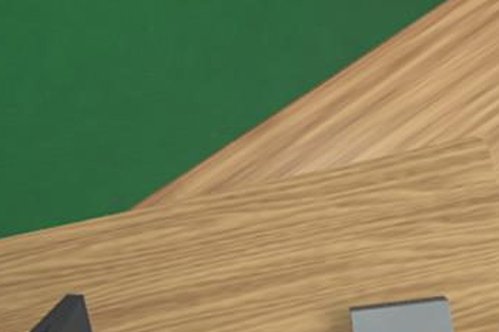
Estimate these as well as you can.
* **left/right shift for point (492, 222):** right: 5 inches
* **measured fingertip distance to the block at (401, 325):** 9 inches
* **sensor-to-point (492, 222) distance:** 14 inches
